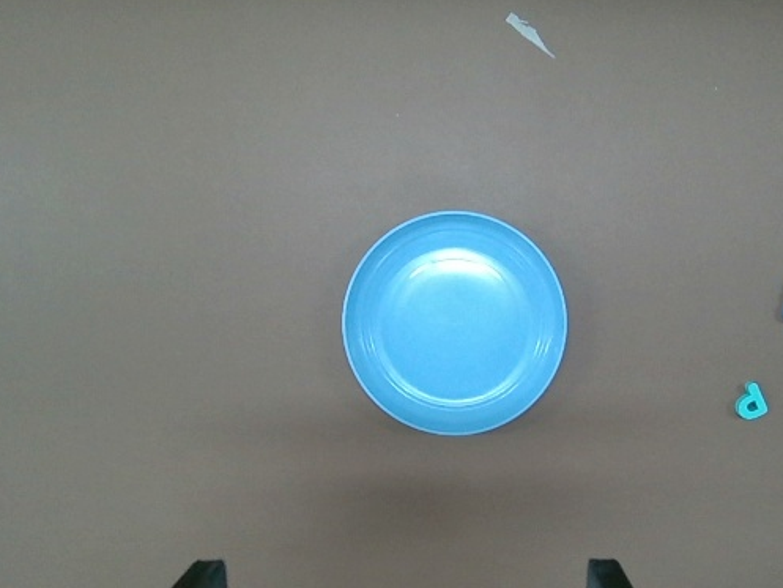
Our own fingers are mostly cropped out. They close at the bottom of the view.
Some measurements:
Question: tcp to the blue plate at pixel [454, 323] along the approach axis, how far
Give it in cm. No need to be exact.
Answer: 40 centimetres

Question: From what the wrist cam shows, up or down to be dead-on the blue plate?
Answer: Up

Question: Is the blue plate right of the gripper or left of it?
Answer: Right

